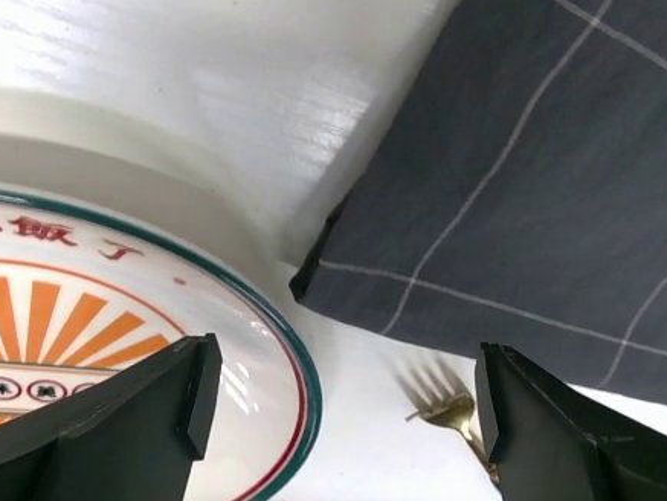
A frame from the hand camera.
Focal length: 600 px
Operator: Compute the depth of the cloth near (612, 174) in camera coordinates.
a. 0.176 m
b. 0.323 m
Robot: a
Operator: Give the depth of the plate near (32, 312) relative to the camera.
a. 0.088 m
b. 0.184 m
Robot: b
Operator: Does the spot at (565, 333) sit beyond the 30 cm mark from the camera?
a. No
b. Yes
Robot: a
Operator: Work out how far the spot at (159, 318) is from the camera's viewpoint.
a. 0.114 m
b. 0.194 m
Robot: b
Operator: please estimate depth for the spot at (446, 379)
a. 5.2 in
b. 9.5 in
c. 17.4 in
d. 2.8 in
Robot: b
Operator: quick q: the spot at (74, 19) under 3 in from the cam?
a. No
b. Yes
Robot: a
